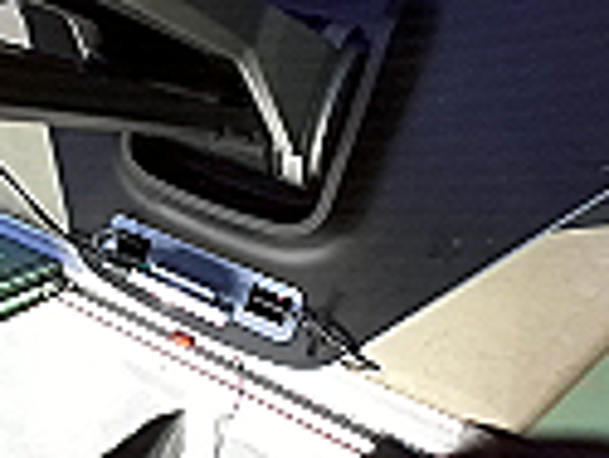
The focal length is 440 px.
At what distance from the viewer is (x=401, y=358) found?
75.6 centimetres

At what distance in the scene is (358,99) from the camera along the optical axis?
330 millimetres

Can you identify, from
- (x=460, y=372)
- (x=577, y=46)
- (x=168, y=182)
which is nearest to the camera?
(x=577, y=46)

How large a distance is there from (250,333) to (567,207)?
0.30m

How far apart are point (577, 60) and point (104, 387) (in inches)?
38.26

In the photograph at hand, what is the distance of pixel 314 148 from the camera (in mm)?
316

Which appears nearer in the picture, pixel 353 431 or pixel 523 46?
pixel 523 46

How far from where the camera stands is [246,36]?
217 mm

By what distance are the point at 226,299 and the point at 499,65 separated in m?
0.31

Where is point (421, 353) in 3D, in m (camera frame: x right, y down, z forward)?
(0.190, 0.204, 0.744)

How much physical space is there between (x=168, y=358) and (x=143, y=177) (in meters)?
0.57

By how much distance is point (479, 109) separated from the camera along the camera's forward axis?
0.34 m

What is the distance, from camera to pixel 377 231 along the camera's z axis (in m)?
0.38

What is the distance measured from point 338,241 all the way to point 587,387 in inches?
20.32

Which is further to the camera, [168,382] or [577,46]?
[168,382]

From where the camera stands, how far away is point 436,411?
77.6cm

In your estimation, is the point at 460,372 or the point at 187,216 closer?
the point at 187,216

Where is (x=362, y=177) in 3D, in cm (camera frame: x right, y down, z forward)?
(4.8, -4.3, 37.4)

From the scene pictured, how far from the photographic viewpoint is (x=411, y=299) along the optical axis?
0.39 meters

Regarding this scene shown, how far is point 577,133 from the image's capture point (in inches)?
13.06

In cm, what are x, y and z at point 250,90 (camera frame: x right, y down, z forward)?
(-3.1, -7.9, 24.7)

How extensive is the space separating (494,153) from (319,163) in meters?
0.13

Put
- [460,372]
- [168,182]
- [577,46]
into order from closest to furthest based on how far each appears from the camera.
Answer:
1. [577,46]
2. [168,182]
3. [460,372]
